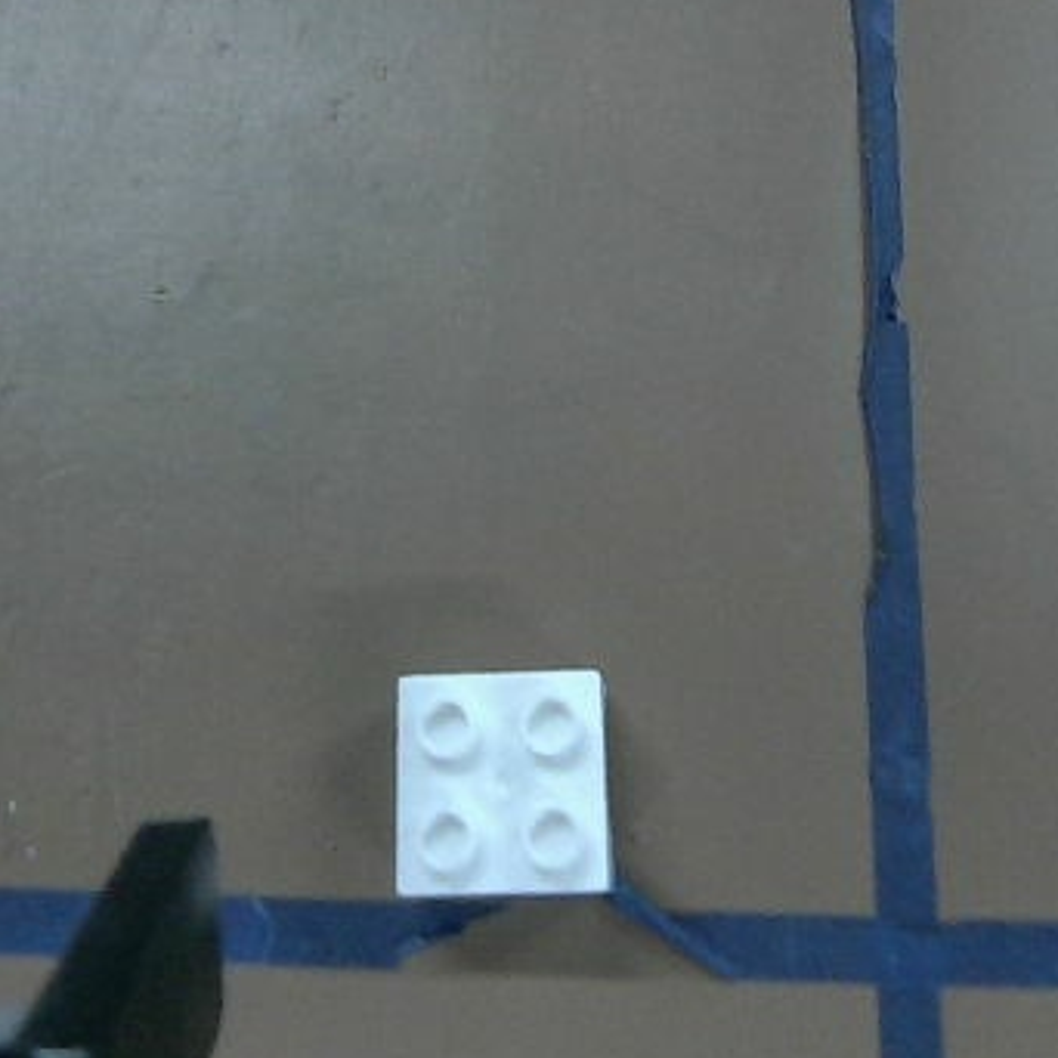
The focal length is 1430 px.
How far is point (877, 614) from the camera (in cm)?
24.7
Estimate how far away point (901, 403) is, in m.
0.259
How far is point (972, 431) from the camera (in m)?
0.258
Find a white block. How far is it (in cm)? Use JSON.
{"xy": [505, 802], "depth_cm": 21.5}
